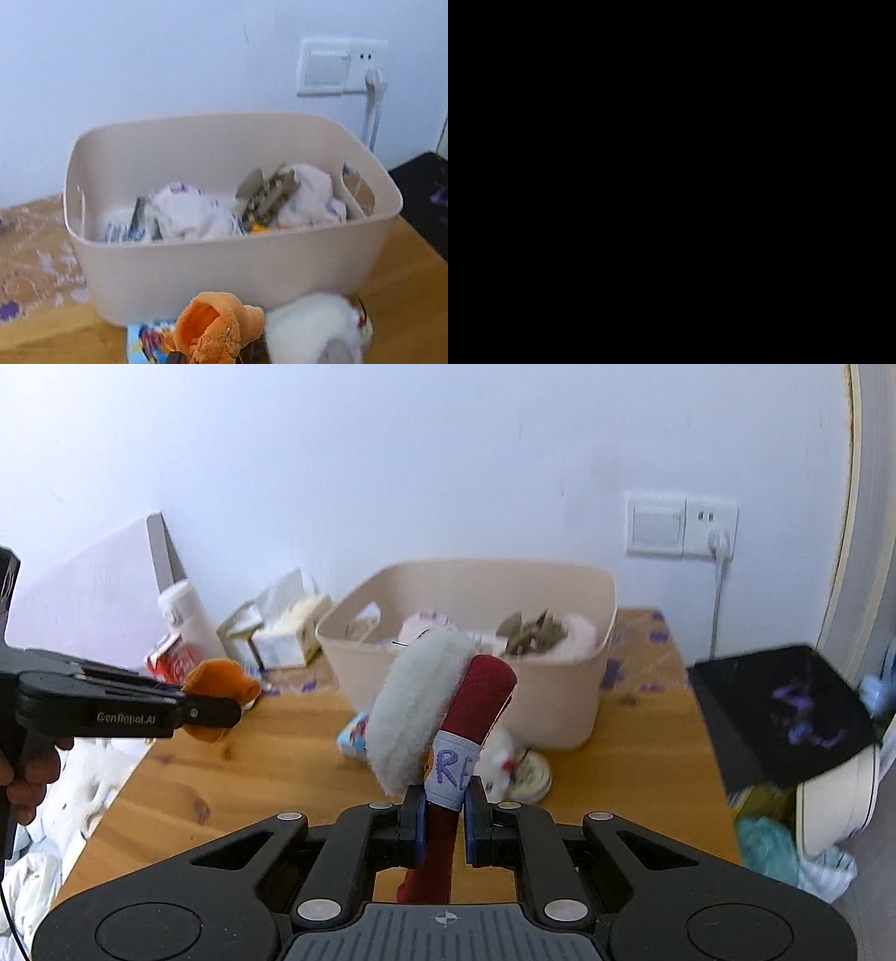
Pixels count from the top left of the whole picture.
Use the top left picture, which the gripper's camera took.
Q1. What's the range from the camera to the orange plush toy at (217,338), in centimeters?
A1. 12.3

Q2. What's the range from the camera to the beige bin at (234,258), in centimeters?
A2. 32.2

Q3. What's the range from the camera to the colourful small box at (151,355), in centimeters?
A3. 32.8

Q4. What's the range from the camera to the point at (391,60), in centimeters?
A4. 66.8

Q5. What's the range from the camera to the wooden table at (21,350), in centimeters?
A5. 34.5

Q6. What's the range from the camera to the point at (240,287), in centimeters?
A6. 34.7

